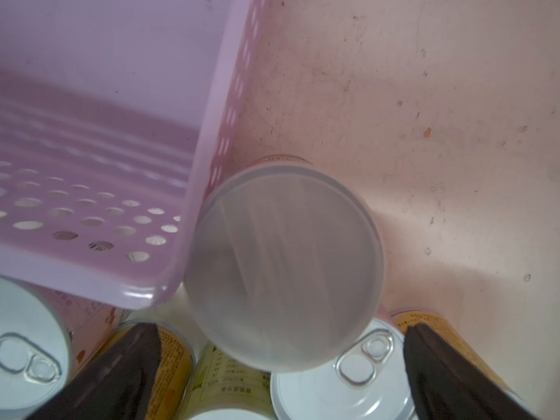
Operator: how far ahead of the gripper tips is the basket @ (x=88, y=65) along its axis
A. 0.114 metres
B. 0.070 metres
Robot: A
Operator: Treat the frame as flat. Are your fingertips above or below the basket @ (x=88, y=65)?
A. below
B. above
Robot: A
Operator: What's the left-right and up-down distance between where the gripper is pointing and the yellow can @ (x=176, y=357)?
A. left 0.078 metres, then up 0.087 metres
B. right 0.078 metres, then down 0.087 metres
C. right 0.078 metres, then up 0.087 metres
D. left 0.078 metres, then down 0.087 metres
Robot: D
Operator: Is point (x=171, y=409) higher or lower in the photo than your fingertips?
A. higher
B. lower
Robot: B
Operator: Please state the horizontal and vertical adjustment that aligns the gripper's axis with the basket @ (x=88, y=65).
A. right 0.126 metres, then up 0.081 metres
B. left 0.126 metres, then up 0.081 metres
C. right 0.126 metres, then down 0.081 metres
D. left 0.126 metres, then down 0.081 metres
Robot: B
